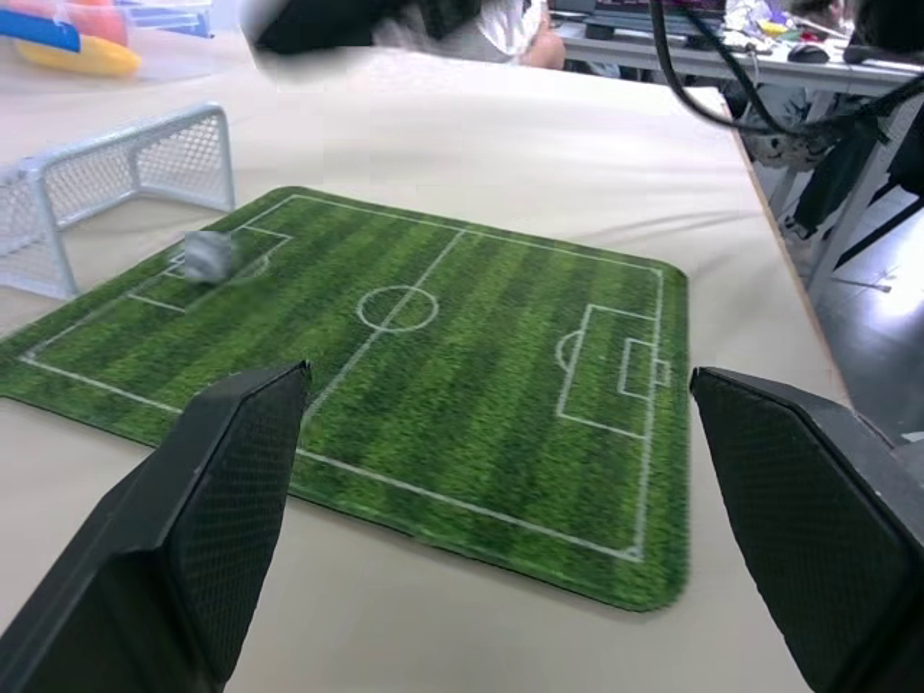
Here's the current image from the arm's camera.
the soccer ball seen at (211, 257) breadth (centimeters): 1.9
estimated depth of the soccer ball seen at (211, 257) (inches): 9.6
